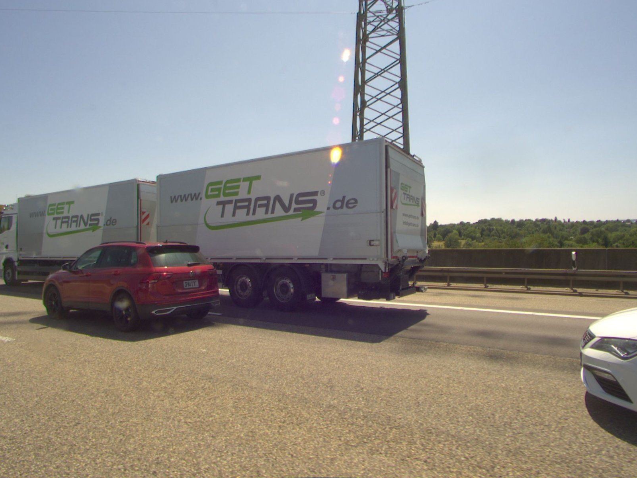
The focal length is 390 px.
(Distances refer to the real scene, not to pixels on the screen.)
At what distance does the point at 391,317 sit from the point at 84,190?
38.6ft

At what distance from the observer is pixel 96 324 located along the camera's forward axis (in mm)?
7886

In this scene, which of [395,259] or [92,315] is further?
[92,315]

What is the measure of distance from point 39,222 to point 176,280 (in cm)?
1207

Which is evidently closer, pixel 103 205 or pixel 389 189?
pixel 389 189

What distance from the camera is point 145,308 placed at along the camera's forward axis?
6.82 m

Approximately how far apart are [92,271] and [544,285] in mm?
14085

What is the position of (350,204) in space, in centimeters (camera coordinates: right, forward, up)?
(69, 837, 71)

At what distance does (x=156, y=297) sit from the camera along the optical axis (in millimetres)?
6835

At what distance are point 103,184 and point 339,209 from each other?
9.06m

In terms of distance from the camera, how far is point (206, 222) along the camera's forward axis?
10644mm

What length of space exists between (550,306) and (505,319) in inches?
112

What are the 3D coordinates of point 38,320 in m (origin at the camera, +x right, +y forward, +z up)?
(-5.95, 8.28, -1.67)

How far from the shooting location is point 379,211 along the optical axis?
26.4 ft

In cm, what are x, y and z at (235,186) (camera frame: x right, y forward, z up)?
(-215, 1014, 131)

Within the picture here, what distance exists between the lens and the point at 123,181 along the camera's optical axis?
41.4 feet

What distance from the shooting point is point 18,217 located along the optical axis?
53.9 feet

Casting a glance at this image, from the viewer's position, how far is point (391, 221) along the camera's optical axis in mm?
8098

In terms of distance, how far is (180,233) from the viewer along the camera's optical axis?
1124 centimetres

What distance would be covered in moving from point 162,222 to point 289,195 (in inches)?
184

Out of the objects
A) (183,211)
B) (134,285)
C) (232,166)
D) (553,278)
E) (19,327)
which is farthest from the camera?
(553,278)

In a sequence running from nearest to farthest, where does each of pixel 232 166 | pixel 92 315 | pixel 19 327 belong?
1. pixel 19 327
2. pixel 92 315
3. pixel 232 166
